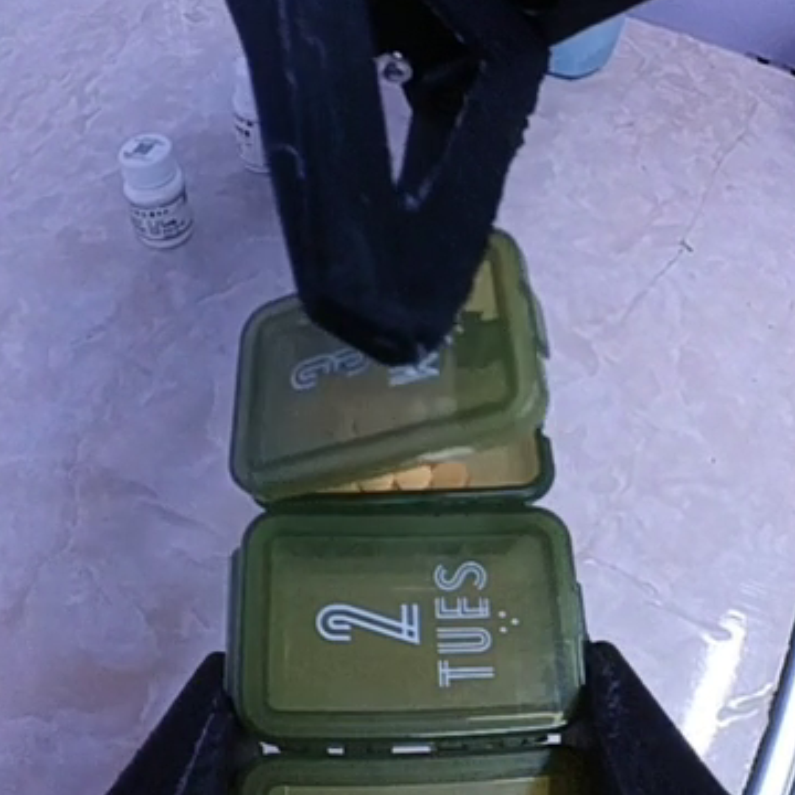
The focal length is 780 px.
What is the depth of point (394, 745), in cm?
7.5
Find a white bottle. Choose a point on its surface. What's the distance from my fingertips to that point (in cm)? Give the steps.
Where the fingertips would meet: at (407, 683), depth ~ 9.4 cm
White bottle: at (153, 175), depth ~ 33.8 cm
Forward = object depth - fingertip depth = 33.8 - 9.4 = 24.4 cm
Right of the fingertips ~ -11.1 cm
Down from the fingertips ~ -10.6 cm
Distance = sqrt(forward**2 + right**2 + down**2) = sqrt(24.4**2 + (-11.1)**2 + (-10.6)**2) = 28.8 cm
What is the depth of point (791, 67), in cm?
58.9
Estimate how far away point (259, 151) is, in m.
0.400
